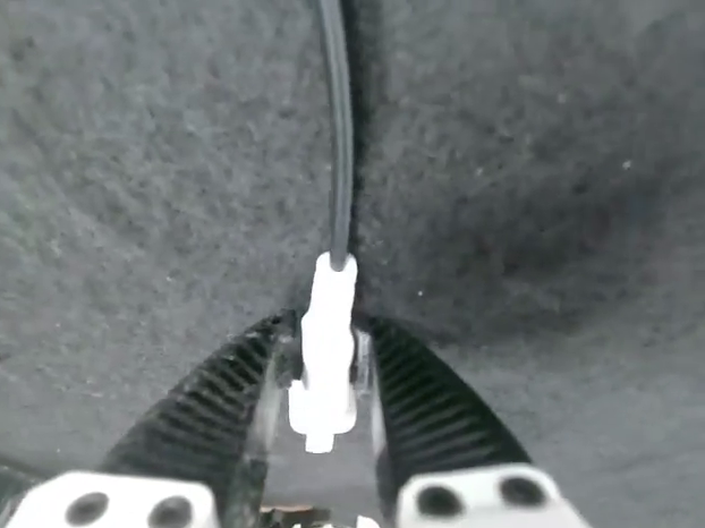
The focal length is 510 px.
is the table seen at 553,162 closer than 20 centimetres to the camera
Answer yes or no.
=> yes
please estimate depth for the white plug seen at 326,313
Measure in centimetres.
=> I'd estimate 11 centimetres.
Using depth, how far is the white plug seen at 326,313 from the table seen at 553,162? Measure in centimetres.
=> My estimate is 5 centimetres.
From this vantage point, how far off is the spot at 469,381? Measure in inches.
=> It's 5 inches away.
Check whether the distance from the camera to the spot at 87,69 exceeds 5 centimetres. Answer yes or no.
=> yes
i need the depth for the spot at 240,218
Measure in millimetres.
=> It's 100 millimetres away.
